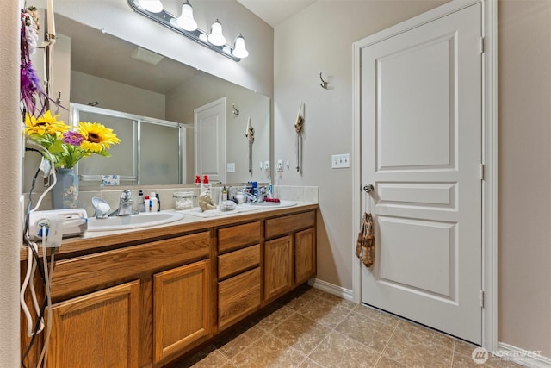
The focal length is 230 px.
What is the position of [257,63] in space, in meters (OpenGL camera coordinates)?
(-0.17, 1.17, -2.28)

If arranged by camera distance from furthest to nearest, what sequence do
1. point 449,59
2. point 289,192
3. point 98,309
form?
1. point 289,192
2. point 449,59
3. point 98,309

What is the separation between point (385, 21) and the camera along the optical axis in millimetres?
1716

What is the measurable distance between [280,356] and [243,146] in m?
1.63

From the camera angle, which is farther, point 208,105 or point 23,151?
point 208,105

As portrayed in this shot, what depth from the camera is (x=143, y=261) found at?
1018 millimetres

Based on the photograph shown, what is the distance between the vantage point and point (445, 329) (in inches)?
57.9

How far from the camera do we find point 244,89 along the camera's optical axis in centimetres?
217

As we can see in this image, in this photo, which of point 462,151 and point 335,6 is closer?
point 462,151

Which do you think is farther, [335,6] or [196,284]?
[335,6]

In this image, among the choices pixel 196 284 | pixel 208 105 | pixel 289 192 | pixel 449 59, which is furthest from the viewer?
pixel 289 192

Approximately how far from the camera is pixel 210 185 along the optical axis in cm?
180

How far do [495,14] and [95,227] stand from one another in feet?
7.59

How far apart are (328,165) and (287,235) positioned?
70cm

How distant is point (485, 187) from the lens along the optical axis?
4.37 ft

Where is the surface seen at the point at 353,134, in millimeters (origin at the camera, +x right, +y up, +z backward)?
(617, 388, -1853)

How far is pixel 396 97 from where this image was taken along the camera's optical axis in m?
1.64

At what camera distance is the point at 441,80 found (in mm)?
1470

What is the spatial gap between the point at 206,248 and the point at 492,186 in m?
1.62

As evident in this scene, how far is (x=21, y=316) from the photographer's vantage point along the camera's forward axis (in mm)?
779

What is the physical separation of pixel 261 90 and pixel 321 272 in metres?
1.82

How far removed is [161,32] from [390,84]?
1.64 m

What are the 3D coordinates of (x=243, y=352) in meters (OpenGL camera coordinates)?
(-0.18, -0.96, -1.33)
